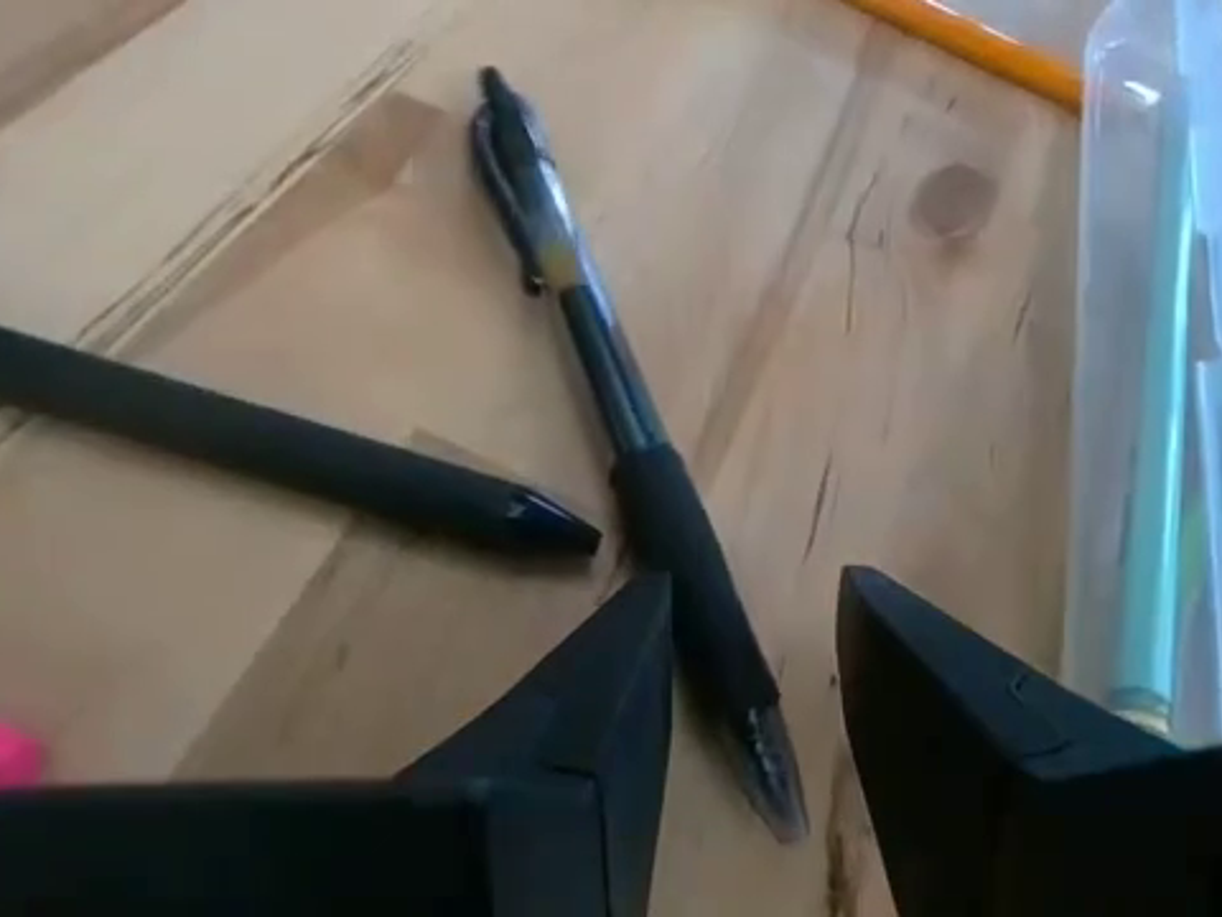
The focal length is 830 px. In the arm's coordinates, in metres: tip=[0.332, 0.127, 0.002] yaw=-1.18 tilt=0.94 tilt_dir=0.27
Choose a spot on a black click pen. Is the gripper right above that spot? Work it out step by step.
Black click pen: at (670, 510)
Going straight down, the gripper lands at: (743, 617)
Offset right in the image ≈ -0.011 m
Offset up in the image ≈ 0.015 m
Image right, in the arm's axes = (cos(yaw), sin(yaw)) = (cos(-1.18), sin(-1.18)) = (0.381, -0.925)
Image up, in the arm's axes = (-sin(yaw), cos(yaw)) = (0.925, 0.381)
Move = offset right × image right + offset up × image up = -0.011 × (0.381, -0.925) + 0.015 × (0.925, 0.381) = (0.010, 0.016) m
New position = tip + move = (0.332, 0.127) + (0.010, 0.016) = (0.342, 0.143) m
Length of the move = √(0.010² + 0.016²) = 0.019 m
Lined up (within 0.02 m)? 0.019 < 0.02, so yes
